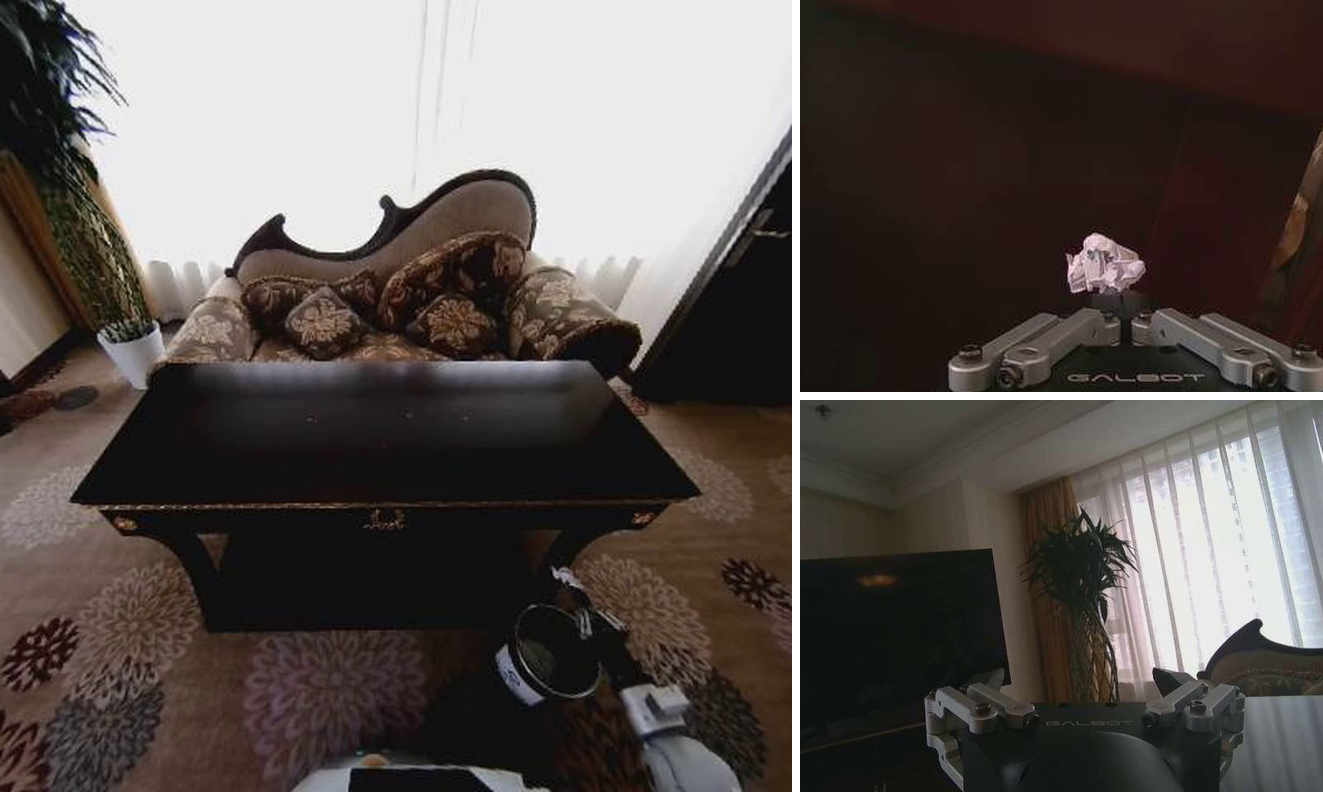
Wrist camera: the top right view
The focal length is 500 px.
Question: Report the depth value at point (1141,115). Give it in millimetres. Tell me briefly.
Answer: Depth: 472 mm.

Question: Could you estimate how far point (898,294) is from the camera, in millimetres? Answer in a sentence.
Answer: I'd say 590 mm.

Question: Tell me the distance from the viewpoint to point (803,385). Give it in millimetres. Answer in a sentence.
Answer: It's roughly 611 mm from the lens.

